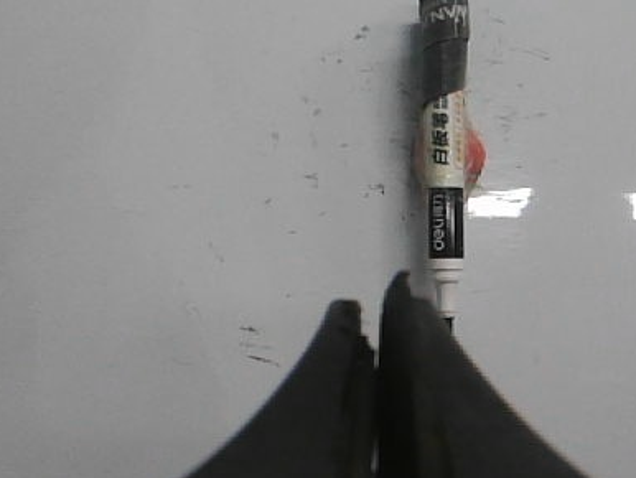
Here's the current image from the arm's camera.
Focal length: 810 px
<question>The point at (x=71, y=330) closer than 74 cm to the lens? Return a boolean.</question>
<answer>True</answer>
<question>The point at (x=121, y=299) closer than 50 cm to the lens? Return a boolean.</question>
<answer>True</answer>
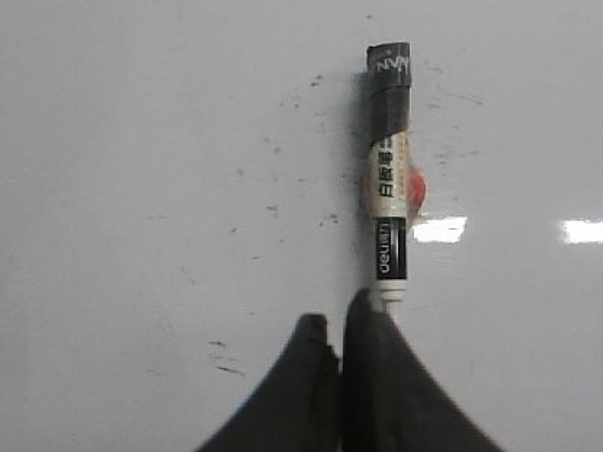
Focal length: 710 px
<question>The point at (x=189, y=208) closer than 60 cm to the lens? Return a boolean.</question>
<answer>True</answer>
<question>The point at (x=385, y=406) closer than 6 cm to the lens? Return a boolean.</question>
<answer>False</answer>
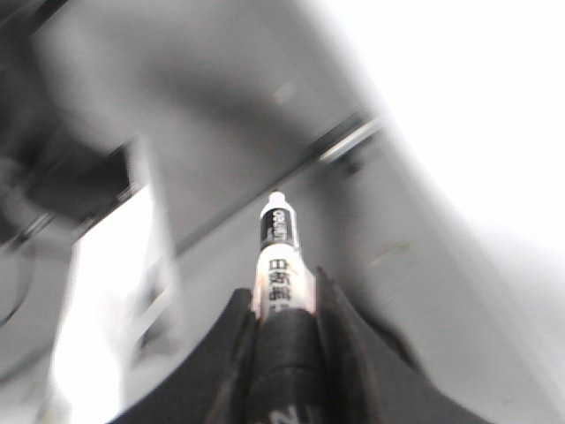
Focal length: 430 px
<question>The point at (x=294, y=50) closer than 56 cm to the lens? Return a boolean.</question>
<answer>False</answer>
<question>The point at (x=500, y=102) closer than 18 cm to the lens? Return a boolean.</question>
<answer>False</answer>
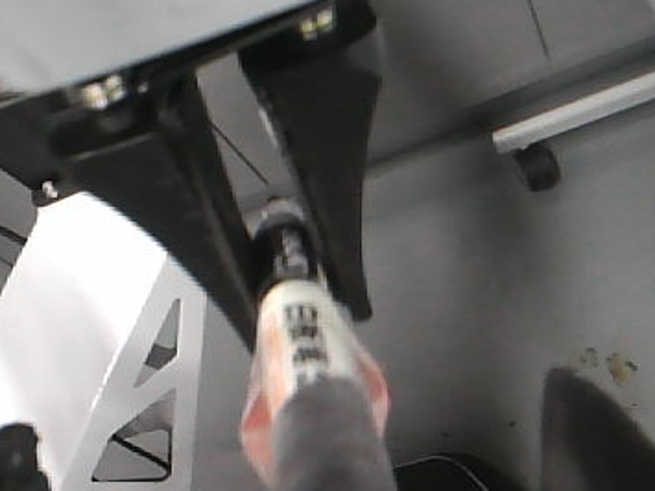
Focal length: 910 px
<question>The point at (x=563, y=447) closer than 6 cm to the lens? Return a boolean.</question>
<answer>False</answer>
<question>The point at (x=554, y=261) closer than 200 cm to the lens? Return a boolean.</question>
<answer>True</answer>
